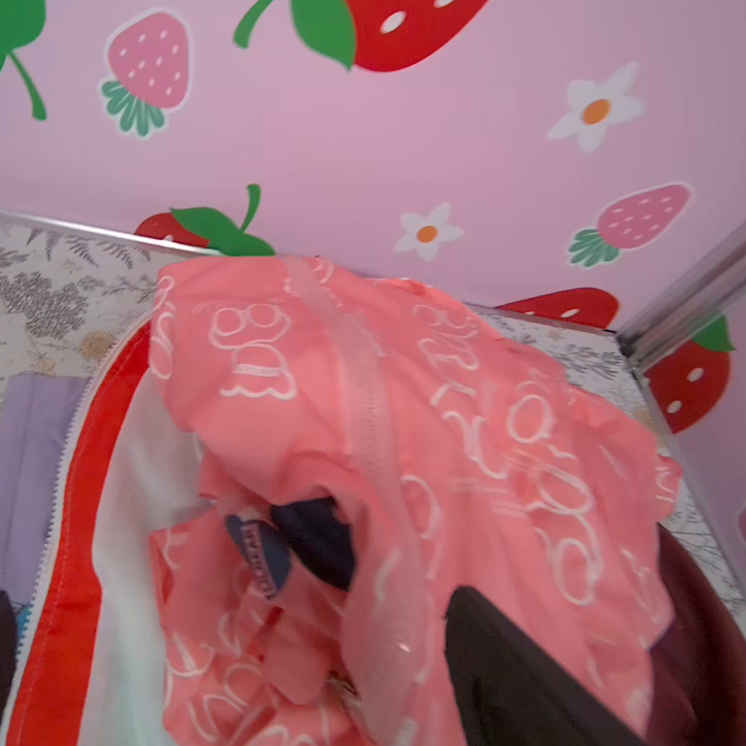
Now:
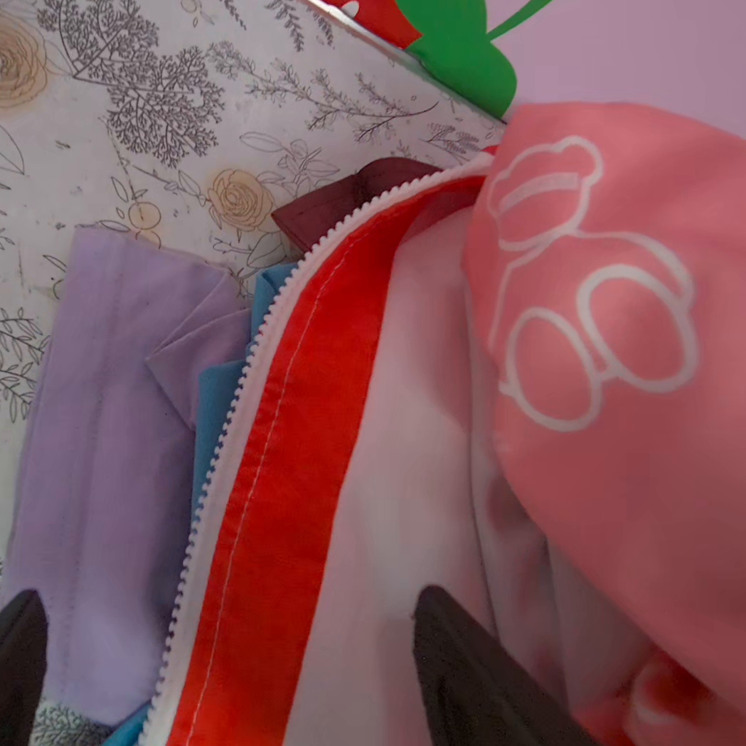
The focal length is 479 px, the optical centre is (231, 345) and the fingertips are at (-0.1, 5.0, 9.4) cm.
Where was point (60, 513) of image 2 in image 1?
[2, 507]
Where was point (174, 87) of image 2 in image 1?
[60, 303]
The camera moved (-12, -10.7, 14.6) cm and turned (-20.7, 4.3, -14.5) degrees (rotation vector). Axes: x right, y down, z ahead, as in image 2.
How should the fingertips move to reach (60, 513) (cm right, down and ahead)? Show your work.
In image 1: (2, 507)
Lens distortion: small
Corrected for the turn = (2, 507) rotated by (20.7, -4.3, 14.5) degrees = (-47, 266)
Disparity in y = 266 − 513 = -247 px
Pixels from centre = 266 − 345 = -79 px
Depth = (focal length × move down − pixels from centre × move ahead) ÷ disparity = (479 × (-10.7) − (-79) × 14.6) ÷ (-247) = (-5125.3 − (-1153.4)) ÷ (-247) = -3971.9 ÷ (-247) = 16.1 cm
Right of the camera ≈ -5.8 cm
Down from the camera ≈ 5.3 cm
From the fingertips = (right, down, depth) − fingertips = (-5.8, 5.3, 16.1) − (-0.1, 5.0, 9.4) = (-5.7, 0.3, 6.7) cm
Would closing now pinch that exact spot? no
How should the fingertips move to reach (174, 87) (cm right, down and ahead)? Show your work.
In image 1: (60, 303)
Lens distortion: small
Corrected for the turn = (60, 303) rotated by (20.7, -4.3, 14.5) degrees = (36, 55)
Disparity in x = 36 − 174 = -138 px
Pixels from centre = 36 − 231 = -195 px
Depth = (focal length × move right − pixels from centre × move ahead) ÷ disparity = (479 × (-12) − (-195) × 14.6) ÷ (-138) = (-5748 − (-2847)) ÷ (-138) = -2901 ÷ (-138) = 21.0 cm
Right of the camera ≈ -2.5 cm
Down from the camera ≈ -10.6 cm
From the fingertips = (right, down, depth) − fingertips = (-2.5, -10.6, 21.0) − (-0.1, 5.0, 9.4) = (-2.4, -15.6, 11.6) cm
Would closing now pinch that exact spot? no
